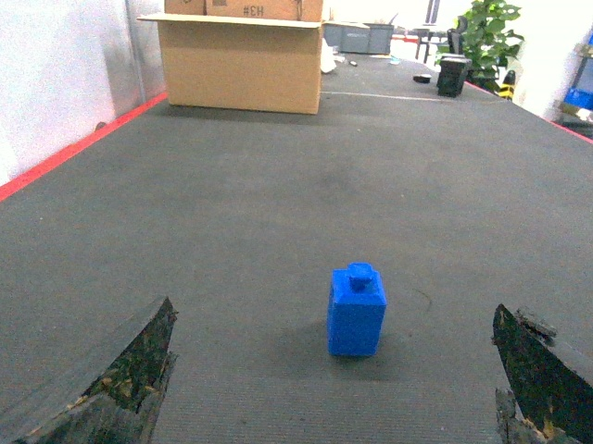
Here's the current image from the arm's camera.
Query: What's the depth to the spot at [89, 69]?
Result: 88.7 centimeters.
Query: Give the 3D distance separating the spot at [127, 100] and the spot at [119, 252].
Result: 76.5 centimeters.
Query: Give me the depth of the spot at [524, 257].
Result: 51.6 centimeters.
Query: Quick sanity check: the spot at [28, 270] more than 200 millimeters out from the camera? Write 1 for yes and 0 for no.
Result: 1
